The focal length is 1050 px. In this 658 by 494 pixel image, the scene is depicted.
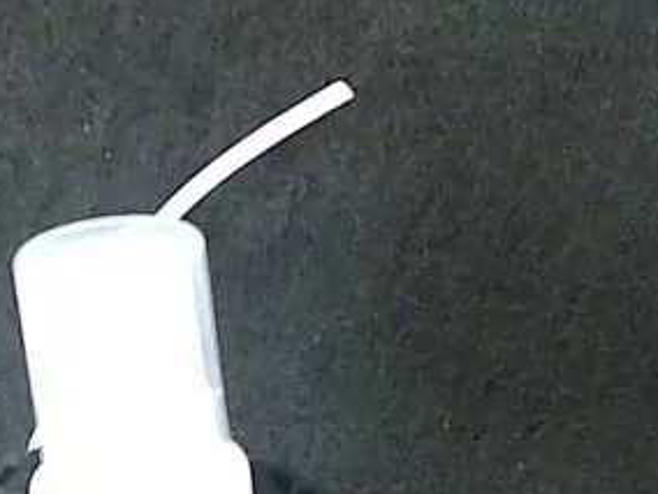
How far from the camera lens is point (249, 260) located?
0.17 m

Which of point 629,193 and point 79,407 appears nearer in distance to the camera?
point 79,407

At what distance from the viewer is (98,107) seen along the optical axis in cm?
17.1

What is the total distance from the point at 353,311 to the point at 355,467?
26 millimetres

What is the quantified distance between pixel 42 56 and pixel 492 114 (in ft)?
0.24

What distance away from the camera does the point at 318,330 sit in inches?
6.93

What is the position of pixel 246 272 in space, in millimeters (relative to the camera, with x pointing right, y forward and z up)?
(-14, 174, -4)

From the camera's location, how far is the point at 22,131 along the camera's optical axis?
0.17 meters

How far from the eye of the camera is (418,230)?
0.581ft

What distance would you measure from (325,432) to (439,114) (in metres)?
0.06

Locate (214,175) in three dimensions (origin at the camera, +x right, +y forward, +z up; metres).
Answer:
(-0.019, 0.172, 0.012)

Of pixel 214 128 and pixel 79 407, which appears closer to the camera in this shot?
pixel 79 407

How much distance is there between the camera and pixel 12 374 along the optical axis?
17.1cm

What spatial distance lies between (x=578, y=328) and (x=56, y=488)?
9.7cm

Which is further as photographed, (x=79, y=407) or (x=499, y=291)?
(x=499, y=291)

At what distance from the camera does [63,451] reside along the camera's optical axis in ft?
0.39

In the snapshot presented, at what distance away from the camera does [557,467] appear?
0.593 feet

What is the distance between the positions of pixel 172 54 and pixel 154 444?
0.250ft

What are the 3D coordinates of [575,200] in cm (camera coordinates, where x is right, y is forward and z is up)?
(4.0, 18.0, 0.7)

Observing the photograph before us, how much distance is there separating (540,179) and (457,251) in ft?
0.06

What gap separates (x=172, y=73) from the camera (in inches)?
6.78
